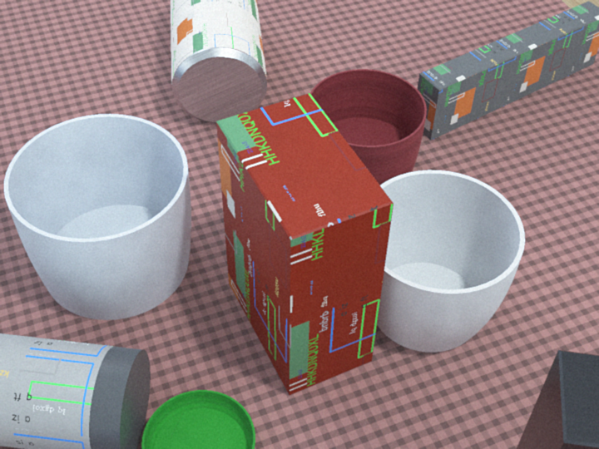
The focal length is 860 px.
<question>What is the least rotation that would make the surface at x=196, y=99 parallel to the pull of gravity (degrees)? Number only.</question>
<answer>0</answer>
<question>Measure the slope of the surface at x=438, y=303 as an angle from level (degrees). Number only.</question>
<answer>89</answer>
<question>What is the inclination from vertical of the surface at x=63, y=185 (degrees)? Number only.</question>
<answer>5</answer>
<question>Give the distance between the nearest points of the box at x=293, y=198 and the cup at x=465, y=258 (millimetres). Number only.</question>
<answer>4</answer>
